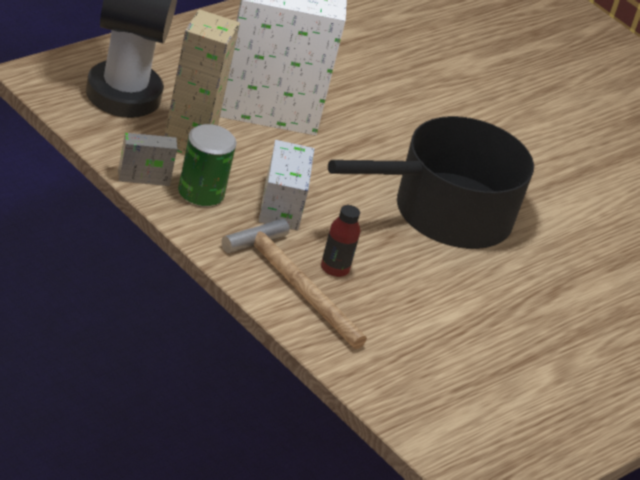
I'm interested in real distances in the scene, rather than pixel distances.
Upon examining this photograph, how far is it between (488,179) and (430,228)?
0.191 metres

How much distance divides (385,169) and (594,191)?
0.459 meters

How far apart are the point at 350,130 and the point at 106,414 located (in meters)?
0.749

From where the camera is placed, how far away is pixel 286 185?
3146 millimetres

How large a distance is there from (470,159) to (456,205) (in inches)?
7.78

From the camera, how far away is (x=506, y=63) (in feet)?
12.164

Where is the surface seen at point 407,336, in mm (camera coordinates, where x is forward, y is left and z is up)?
(3051, -129, -143)

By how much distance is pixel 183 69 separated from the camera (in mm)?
3196

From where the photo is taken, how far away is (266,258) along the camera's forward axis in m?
3.120

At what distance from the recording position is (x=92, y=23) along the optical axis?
4782mm

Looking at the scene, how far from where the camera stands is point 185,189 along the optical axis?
3.182 m

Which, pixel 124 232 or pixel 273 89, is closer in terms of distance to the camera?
pixel 273 89

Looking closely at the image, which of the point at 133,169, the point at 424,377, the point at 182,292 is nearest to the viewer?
the point at 424,377

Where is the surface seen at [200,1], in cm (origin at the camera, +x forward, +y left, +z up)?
(495.4, 28.7, 57.2)

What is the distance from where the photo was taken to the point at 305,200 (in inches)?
124.40

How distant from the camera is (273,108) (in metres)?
3.377

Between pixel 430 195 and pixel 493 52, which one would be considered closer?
pixel 430 195
